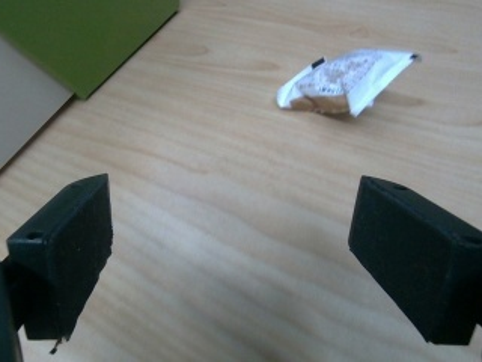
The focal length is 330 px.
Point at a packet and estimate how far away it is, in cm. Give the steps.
Pixel: (338, 86)
Opposite edges: (345, 111), (349, 53)
Size in pixels = √((349 − 345)² + (111 − 53)²) = 58 px
True size ≈ 3.0 cm
Depth = focal length × true size ÷ size in pixels = 330 × 3.0 ÷ 58 = 17.1 cm
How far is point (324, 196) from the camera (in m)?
0.149
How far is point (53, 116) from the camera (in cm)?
19.6
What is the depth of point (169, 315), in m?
0.124
